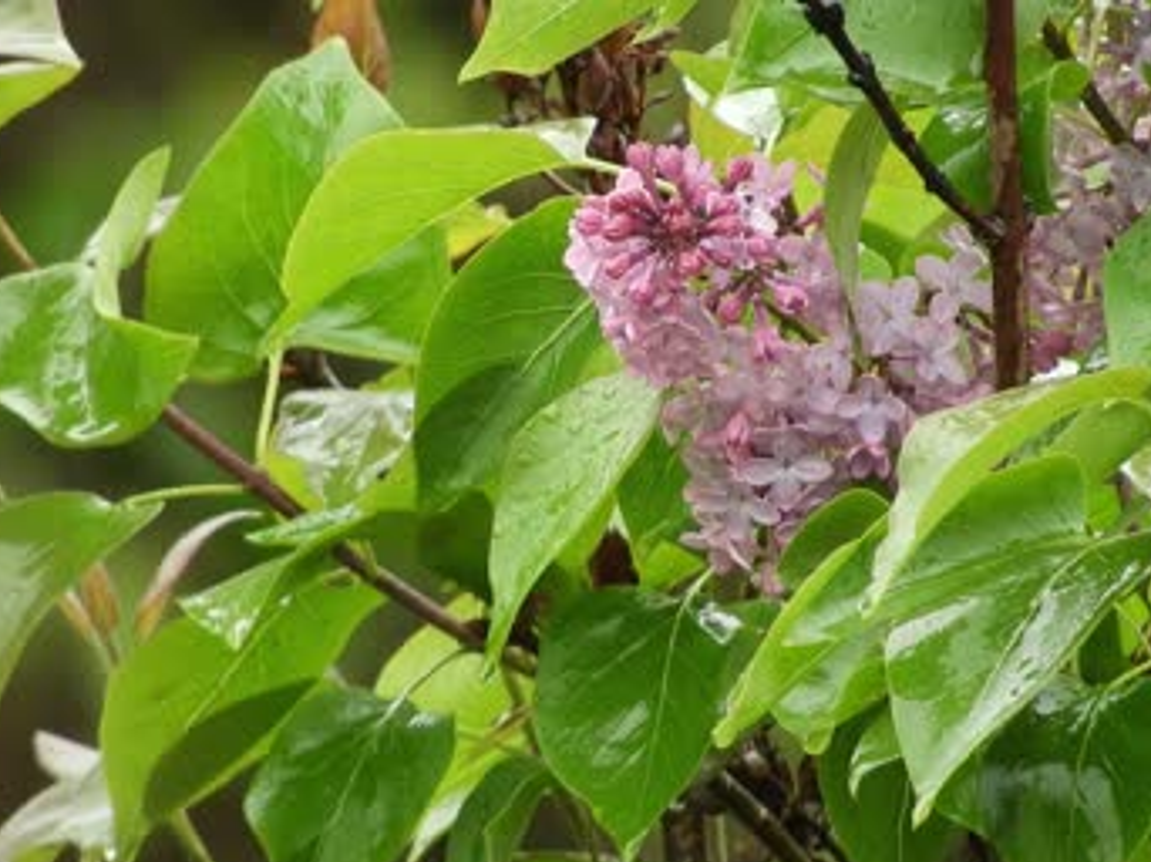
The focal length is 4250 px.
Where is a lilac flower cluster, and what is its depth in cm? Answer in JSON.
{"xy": [769, 341], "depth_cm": 78.3}
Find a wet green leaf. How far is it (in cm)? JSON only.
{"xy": [5, 614], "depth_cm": 91.0}
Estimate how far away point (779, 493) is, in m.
0.788
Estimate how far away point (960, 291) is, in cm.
79.8
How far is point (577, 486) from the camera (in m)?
0.797
